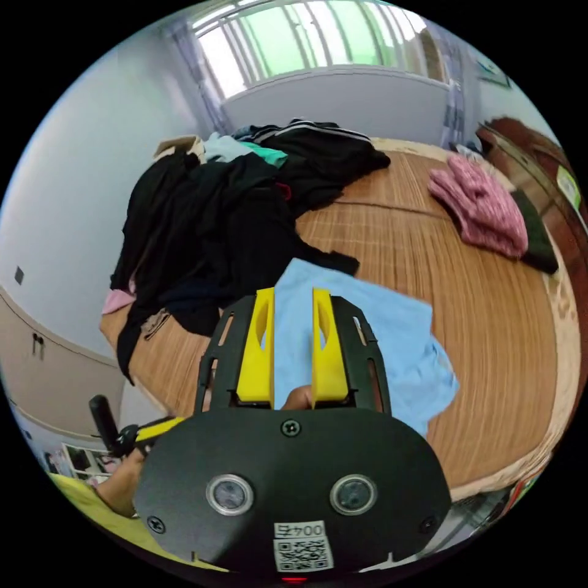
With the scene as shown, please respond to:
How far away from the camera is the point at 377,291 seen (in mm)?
352

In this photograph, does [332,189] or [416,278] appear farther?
[332,189]

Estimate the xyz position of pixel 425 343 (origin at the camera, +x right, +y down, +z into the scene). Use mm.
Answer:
(279, 98, 291)

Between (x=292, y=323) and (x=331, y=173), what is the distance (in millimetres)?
573

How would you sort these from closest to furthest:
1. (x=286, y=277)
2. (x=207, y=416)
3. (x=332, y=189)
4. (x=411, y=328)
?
(x=207, y=416) < (x=411, y=328) < (x=286, y=277) < (x=332, y=189)

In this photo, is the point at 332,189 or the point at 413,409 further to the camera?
the point at 332,189

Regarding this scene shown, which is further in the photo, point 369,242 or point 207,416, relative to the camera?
point 369,242

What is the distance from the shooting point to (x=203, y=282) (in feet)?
1.48

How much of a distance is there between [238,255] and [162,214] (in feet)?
0.84

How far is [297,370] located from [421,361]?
0.857 ft

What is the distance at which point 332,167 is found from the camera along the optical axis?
20.95 inches

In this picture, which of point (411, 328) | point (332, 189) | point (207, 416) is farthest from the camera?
point (332, 189)

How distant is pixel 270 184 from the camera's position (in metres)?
0.41

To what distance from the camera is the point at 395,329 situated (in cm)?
32.0

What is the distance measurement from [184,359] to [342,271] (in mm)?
507

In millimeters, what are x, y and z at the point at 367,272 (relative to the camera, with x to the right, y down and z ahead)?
(189, -66, 414)

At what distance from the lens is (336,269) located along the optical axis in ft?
1.38

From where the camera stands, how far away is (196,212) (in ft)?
1.17

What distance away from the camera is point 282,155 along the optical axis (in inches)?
18.28

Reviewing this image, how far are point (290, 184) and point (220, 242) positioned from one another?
321 millimetres

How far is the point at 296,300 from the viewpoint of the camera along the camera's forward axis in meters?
0.39

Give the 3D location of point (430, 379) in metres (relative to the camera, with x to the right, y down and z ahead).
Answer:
(0.276, 0.166, 0.255)

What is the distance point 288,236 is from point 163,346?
1.780 feet
